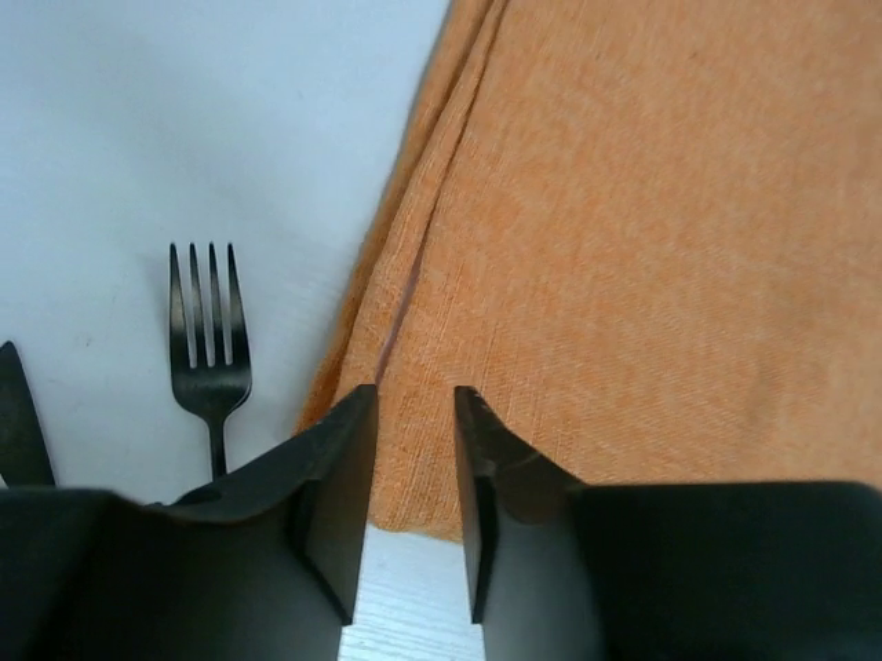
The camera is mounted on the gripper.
Input: remaining fingertip advance to the dark fork? Use a full sentence.
Output: The along-axis distance from the fingertips to the dark fork works out to 2.5 centimetres.
Input: Is the separation between the dark knife and the tool tip below 30 centimetres?
Output: Yes.
Input: Which way must you shift to be aligned with the dark fork: left or right? Use a full sentence.
Output: To reach the dark fork, the hand has to go left.
